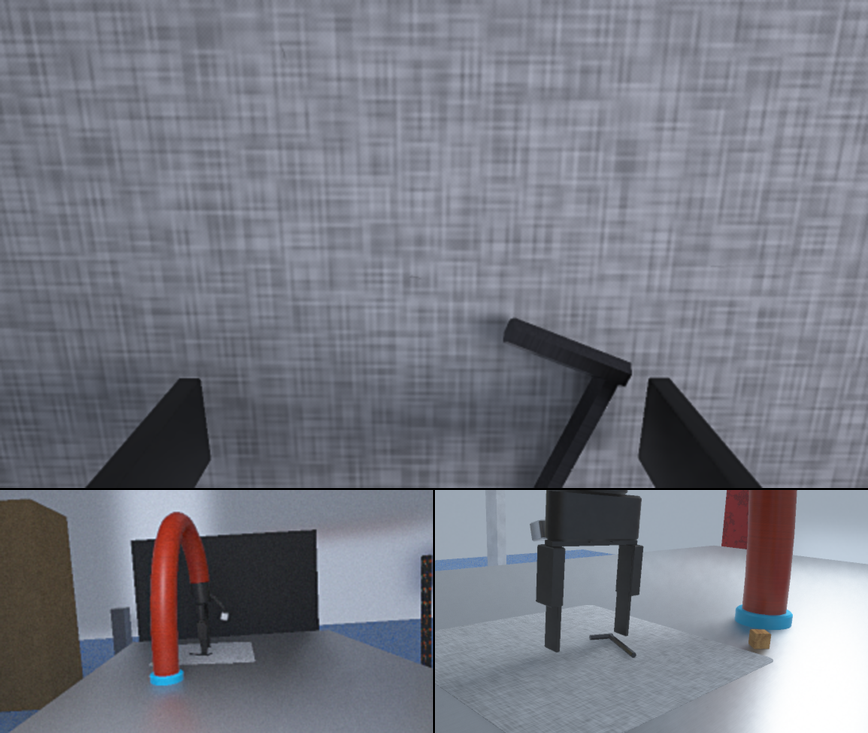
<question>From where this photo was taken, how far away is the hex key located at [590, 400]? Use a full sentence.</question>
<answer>The range from the camera to the hex key located at [590, 400] is 5.1 inches.</answer>
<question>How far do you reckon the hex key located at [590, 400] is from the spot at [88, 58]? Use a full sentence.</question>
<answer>The distance of the hex key located at [590, 400] from the spot at [88, 58] is about 5.4 inches.</answer>
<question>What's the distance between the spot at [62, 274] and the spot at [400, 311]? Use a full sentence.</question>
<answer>Going straight from the spot at [62, 274] to the spot at [400, 311] covers 3.2 inches.</answer>
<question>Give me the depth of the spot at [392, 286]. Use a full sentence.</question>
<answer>The distance from the camera to the spot at [392, 286] comes out to 5.0 inches.</answer>
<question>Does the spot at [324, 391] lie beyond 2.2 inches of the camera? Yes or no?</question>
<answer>Yes</answer>
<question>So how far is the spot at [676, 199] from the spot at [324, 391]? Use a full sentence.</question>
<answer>From the spot at [676, 199] to the spot at [324, 391] it is 3.8 inches.</answer>
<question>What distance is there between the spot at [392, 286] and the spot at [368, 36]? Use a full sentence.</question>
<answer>Taking depth into account, the spot at [392, 286] and the spot at [368, 36] are 2.2 inches apart.</answer>
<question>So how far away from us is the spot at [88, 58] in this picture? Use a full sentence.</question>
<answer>In camera coordinates, the spot at [88, 58] has a depth of 4.5 inches.</answer>
